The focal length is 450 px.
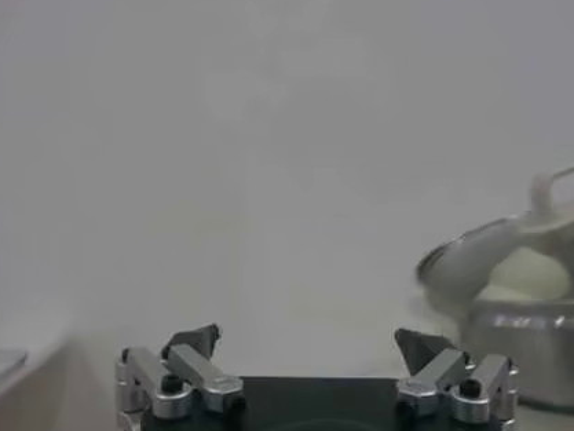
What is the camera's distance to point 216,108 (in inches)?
26.47

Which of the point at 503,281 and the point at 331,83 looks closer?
the point at 503,281

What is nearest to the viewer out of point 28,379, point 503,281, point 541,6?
point 503,281

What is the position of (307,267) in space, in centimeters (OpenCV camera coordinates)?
(3.1, 7.9, 68.6)

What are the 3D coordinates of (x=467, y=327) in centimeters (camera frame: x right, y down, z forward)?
(13.1, 8.1, 32.6)

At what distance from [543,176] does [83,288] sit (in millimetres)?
712

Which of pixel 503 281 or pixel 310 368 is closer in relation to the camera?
pixel 503 281

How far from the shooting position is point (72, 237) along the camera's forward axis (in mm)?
689

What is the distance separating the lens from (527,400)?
29.7 cm

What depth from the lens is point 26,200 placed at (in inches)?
27.06

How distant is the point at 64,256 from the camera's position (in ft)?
2.267

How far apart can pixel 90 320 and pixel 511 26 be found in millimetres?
759

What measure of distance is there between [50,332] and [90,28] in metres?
0.464

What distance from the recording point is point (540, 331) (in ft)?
0.902

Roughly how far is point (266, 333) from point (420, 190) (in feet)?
1.045

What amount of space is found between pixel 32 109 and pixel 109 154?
13.4 centimetres

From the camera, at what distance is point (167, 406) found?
14.2cm

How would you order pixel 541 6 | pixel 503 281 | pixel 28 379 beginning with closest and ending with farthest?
pixel 503 281, pixel 541 6, pixel 28 379

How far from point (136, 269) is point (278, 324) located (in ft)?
0.762

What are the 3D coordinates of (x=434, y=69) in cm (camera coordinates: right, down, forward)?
(21.4, -21.1, 65.6)

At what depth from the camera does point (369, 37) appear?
658mm

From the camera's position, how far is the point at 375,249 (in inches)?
26.86
